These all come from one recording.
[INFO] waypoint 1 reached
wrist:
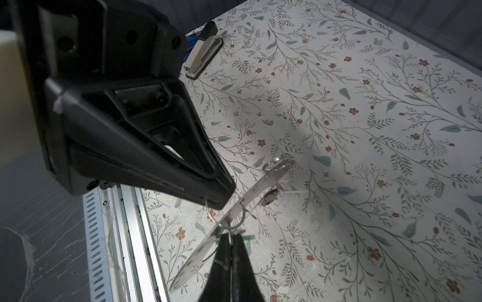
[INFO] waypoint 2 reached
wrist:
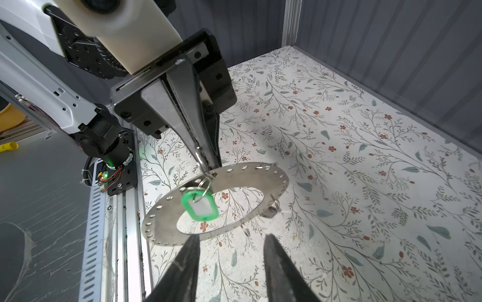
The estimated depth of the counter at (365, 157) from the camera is 40 centimetres.
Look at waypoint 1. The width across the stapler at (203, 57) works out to 6 centimetres.
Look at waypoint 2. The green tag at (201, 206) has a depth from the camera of 12 centimetres.
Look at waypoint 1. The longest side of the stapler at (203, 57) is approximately 15 centimetres.
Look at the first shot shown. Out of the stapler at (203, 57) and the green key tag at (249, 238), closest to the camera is the green key tag.
